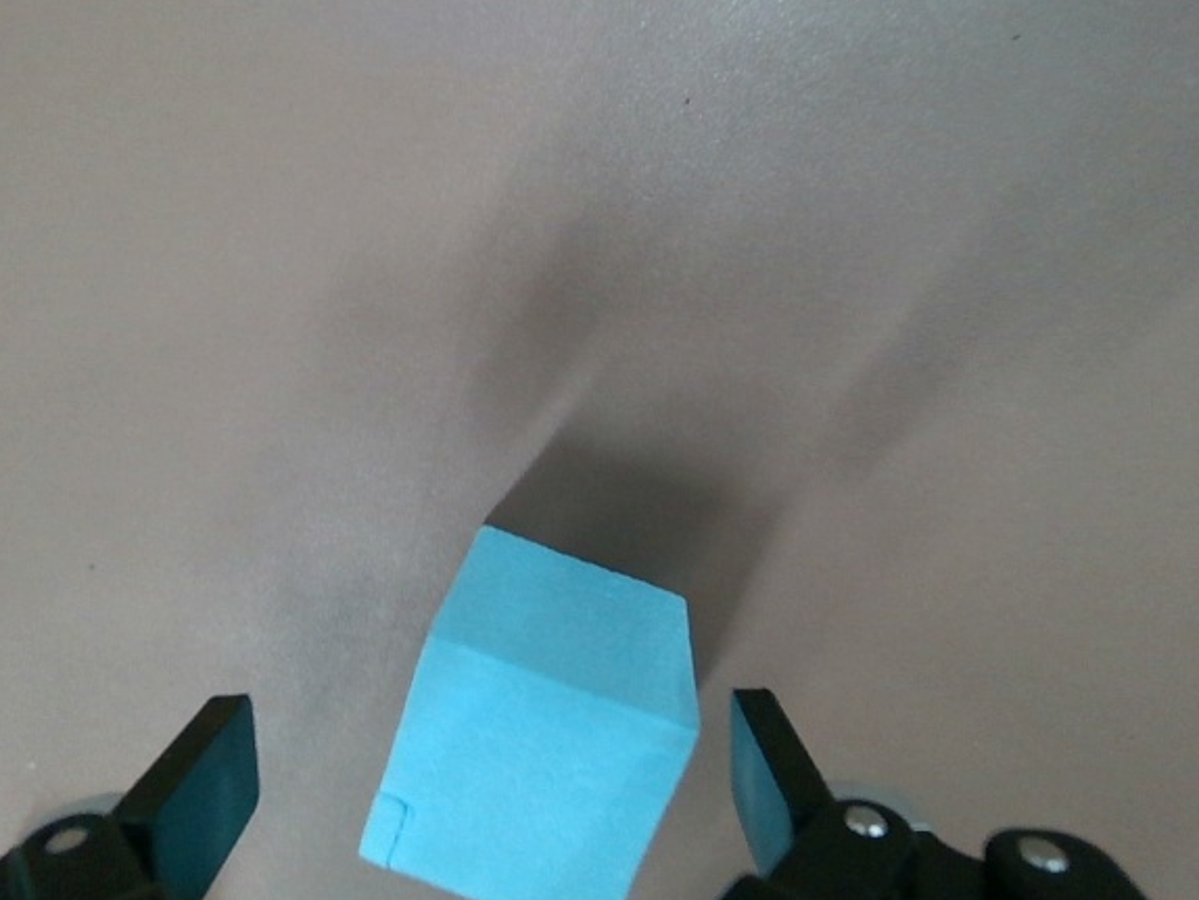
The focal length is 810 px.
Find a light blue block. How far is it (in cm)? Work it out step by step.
Pixel: (548, 733)
Edge pixels: (411, 687), (676, 785)
Span in the image = √((676 − 411)² + (785 − 687)²) = 283 px
Actual span ≈ 5.9 cm
Distance from the camera = focal length × actual span / span in the image = 810 × 5.9 / 283 = 16.9 cm
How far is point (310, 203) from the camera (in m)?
0.204
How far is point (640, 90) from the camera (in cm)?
18.7
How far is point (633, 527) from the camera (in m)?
0.215
